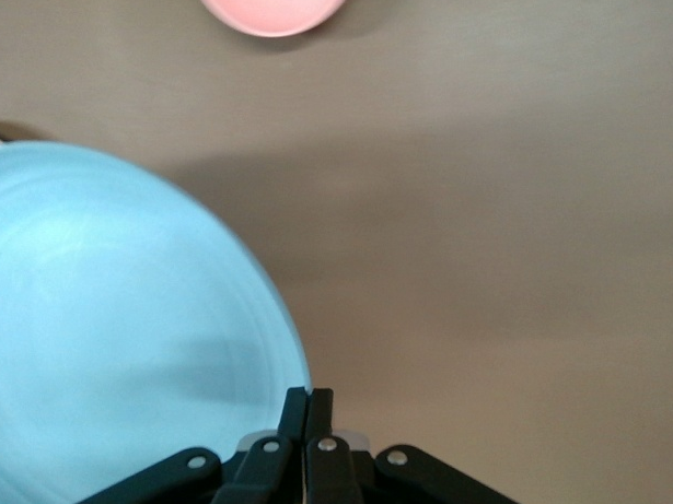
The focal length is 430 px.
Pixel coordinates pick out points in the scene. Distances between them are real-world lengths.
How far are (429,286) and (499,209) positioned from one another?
99mm

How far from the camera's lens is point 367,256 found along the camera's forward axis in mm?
421

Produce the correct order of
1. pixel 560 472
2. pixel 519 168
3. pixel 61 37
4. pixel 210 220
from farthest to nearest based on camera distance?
pixel 560 472, pixel 61 37, pixel 519 168, pixel 210 220

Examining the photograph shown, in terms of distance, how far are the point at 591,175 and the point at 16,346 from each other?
16.29 inches

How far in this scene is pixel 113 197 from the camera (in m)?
0.165

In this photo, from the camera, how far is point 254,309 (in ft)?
0.567

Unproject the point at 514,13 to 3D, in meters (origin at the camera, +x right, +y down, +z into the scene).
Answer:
(0.140, -0.187, 0.329)

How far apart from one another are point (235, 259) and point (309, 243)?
0.261 metres

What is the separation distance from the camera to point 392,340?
448 millimetres

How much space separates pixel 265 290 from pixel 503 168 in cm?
28.1

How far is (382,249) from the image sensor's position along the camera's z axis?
0.416m

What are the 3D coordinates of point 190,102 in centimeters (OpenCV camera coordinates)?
(-13.8, -14.2, 40.0)

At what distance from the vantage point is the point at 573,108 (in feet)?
1.127

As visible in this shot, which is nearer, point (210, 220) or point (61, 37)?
point (210, 220)

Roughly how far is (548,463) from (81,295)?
19.53 inches

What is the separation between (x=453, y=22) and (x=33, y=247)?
0.330 m

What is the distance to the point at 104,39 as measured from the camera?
1.296 ft

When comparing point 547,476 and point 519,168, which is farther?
point 547,476

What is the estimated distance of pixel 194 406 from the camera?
19.1 centimetres

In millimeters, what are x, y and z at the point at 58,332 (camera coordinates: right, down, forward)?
(-125, 37, 190)

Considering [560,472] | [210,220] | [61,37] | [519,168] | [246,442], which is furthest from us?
[560,472]

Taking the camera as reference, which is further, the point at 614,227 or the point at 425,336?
the point at 425,336

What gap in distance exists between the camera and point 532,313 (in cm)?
40.9
